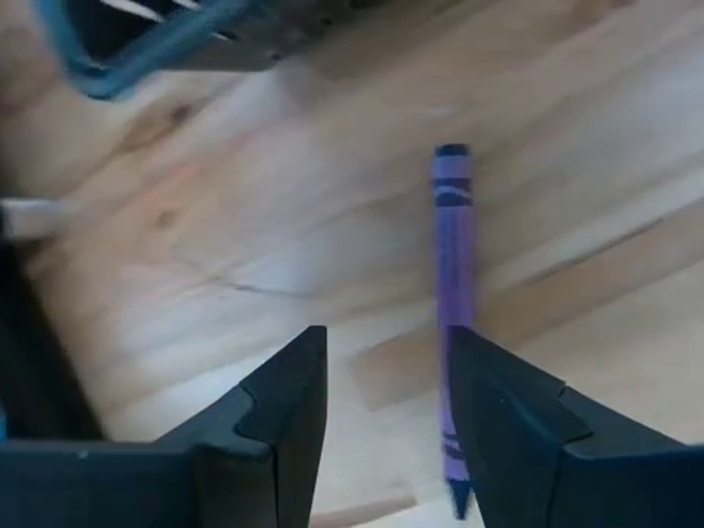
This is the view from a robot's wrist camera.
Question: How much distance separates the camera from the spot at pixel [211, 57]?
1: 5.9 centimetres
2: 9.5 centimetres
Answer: 2: 9.5 centimetres

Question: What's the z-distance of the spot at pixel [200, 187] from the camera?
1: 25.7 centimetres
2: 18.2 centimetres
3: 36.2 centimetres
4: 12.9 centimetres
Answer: 4: 12.9 centimetres

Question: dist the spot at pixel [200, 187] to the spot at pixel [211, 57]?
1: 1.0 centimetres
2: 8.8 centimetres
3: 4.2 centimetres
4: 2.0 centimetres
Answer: 3: 4.2 centimetres

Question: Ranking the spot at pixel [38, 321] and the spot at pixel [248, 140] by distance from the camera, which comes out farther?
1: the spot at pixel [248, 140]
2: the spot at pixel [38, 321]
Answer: 2: the spot at pixel [38, 321]

